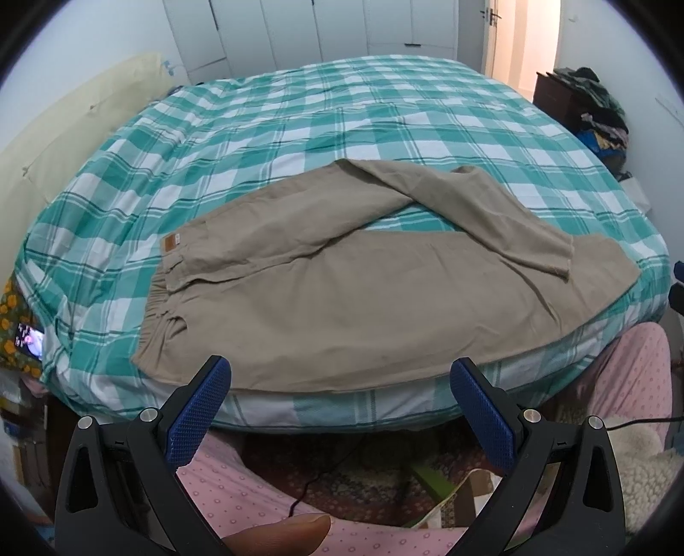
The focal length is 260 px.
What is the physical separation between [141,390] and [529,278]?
0.636 metres

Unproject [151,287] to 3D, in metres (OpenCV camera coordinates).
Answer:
(-0.344, 0.008, 0.394)

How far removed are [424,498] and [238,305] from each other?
71.5 cm

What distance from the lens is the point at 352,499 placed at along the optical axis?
55.6cm

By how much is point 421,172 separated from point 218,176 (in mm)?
483

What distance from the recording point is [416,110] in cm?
66.0

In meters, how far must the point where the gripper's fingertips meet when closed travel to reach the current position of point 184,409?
0.080

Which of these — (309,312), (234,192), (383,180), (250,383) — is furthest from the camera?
(234,192)

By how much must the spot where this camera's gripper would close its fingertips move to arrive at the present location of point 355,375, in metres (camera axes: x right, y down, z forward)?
(0.019, 0.070, 0.154)

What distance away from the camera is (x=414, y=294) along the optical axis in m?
0.345

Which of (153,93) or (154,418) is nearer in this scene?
(154,418)

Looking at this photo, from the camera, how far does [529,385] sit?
304 mm

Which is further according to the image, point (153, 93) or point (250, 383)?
point (153, 93)

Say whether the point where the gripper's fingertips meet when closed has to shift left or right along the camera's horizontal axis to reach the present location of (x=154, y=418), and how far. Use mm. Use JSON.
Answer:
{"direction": "left", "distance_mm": 58}

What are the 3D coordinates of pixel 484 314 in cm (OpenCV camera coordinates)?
(18.8, 4.1, 30.1)

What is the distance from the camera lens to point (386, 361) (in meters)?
0.286

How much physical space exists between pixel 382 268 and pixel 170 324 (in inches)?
12.81

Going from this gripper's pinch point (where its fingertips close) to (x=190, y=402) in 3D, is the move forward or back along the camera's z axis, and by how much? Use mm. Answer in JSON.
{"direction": "back", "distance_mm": 58}

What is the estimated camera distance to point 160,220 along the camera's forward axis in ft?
1.718

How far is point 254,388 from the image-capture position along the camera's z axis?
28.5cm

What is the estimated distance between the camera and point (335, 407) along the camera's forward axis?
0.300 meters

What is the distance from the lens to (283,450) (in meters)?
0.649

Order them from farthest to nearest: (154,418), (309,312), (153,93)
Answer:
(153,93) > (309,312) > (154,418)

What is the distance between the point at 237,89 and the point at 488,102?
1195 mm

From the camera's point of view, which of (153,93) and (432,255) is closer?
(432,255)

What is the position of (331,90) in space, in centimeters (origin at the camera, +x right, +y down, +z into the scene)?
(-2.9, -78.0, 86.0)

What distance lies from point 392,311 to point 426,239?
0.472 feet
